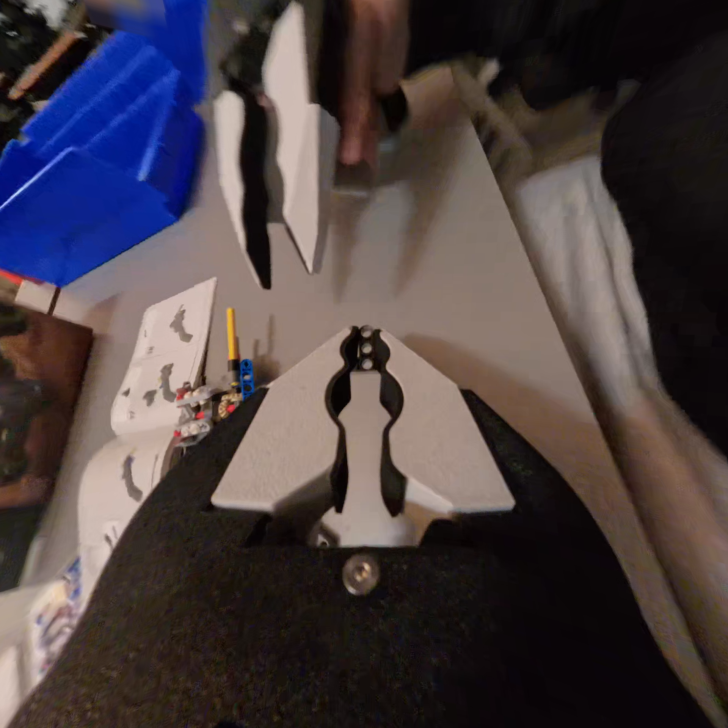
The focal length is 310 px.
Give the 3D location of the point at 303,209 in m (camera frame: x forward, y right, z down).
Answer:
(0.135, -0.027, -0.069)

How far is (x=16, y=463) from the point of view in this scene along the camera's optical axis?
27.8 cm

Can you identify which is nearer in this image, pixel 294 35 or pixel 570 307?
pixel 294 35

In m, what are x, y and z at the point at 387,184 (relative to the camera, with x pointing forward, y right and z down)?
(0.231, 0.018, -0.136)

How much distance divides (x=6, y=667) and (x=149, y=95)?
61.4 cm

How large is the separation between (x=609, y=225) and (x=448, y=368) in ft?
0.508

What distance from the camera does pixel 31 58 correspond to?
2.183 m

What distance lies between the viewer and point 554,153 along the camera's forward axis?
98.0 cm

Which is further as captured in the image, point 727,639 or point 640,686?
point 727,639

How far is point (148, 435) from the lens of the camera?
243 millimetres

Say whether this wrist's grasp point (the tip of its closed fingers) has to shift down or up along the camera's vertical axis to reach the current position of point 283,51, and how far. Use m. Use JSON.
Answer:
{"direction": "up", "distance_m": 0.117}

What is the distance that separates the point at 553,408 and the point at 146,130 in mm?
607

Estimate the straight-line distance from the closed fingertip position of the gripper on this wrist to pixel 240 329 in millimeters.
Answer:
142

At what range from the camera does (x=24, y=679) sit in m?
0.236

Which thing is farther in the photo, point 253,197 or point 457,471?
point 253,197

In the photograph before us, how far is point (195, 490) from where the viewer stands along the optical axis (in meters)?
0.067

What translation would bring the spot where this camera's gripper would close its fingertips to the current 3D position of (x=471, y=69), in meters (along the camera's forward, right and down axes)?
(0.839, 0.350, -0.941)

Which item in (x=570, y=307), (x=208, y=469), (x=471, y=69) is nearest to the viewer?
(x=208, y=469)

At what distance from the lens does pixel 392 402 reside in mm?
102

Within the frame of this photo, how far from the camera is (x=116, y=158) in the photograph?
18.38 inches

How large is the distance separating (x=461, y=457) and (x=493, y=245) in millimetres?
148

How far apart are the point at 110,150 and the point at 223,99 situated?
459 mm

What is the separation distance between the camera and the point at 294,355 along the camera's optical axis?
21.7cm

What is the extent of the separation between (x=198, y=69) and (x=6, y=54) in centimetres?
354.3

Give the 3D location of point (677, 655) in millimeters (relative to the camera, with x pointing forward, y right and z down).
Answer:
(102, 104, 97)

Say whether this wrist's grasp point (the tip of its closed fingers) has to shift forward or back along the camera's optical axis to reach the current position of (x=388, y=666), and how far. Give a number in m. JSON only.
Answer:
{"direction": "back", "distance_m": 0.112}

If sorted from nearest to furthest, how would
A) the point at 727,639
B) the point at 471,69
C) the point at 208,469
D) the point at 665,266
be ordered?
the point at 208,469 < the point at 727,639 < the point at 665,266 < the point at 471,69
